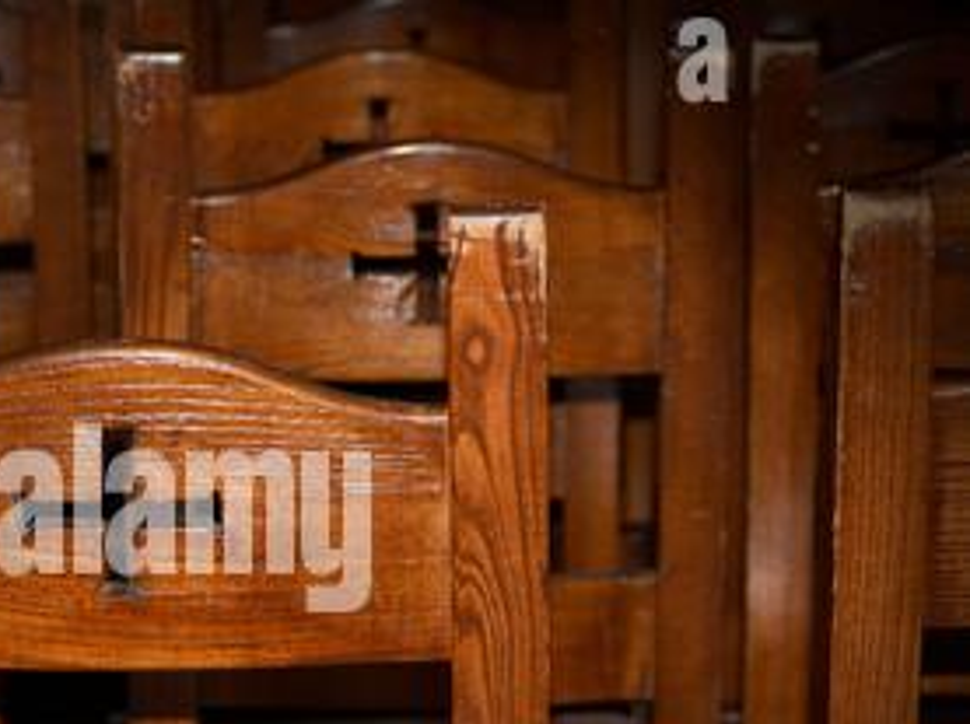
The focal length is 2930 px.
Please report the distance between the lens and the dark cross shape seen at (113,508). (Unit: m) Reply in plain English.

It's 1.27 metres away.

Please report the distance between the lens and the point at (849,344). (Unit: m) Reply in plain English.

It's 1.28 metres away.

Please report the distance between the lens and the point at (369,505). (Unit: m) Reply in plain English.

It's 1.27 metres away.

Please report the distance between the lens and the point at (775,292). (Unit: m) Reply in plain English.

It's 1.84 metres away.

